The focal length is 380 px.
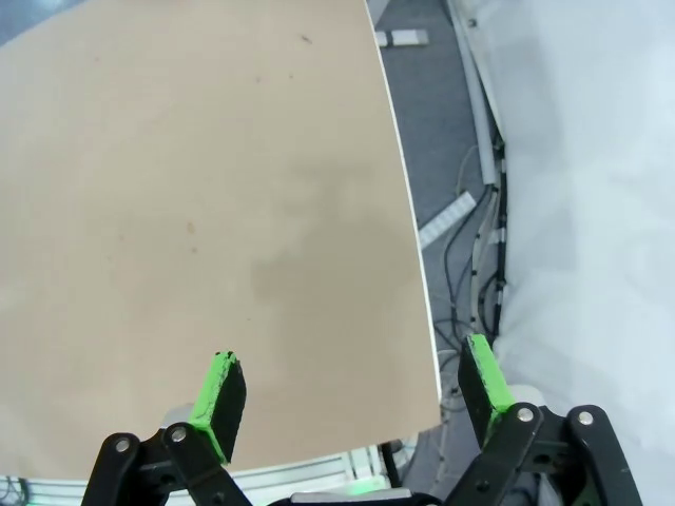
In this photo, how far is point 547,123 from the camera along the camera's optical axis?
37.60 inches

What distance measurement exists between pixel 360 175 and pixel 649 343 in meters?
0.824

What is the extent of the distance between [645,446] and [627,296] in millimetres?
393

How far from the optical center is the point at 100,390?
371 mm

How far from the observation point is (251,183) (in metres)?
0.365

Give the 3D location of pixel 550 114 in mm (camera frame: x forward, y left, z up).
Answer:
(936, -611, 420)

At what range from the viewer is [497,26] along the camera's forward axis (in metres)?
1.050

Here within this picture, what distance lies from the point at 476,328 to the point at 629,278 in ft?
2.141

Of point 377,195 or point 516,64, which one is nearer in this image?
point 377,195

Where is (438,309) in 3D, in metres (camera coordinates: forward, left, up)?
(1.305, -0.350, -0.173)

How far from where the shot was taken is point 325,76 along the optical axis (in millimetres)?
360

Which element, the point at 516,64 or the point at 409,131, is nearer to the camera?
the point at 516,64

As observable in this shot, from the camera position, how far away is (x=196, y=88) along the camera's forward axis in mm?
345

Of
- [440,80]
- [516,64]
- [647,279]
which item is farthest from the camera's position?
[440,80]

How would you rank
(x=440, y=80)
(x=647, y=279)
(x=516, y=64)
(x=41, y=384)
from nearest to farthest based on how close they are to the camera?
(x=41, y=384), (x=647, y=279), (x=516, y=64), (x=440, y=80)

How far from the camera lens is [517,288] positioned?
4.084 feet

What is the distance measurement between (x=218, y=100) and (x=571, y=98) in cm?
92.9

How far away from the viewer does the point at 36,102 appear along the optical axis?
0.317 m

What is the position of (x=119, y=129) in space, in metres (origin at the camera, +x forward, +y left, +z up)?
(0.339, 0.227, 0.136)

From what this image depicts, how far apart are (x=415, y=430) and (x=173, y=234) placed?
1.162 feet

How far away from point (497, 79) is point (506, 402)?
1337 millimetres

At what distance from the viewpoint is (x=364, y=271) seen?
1.286 feet

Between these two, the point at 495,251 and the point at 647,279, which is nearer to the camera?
the point at 647,279
